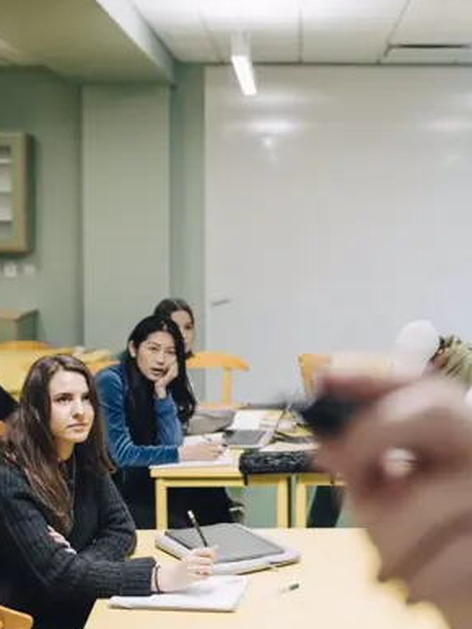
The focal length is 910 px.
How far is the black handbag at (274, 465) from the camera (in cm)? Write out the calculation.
Edges: (238, 464), (314, 459)
True size ≈ 27.1 cm
Size in pixels = sqrt((314 - 238)^2 + (464 - 459)^2) = 76 px
Distance from the camera = focal length * true size / size in pixels = 910 * 27.1 / 76 = 324.5 cm
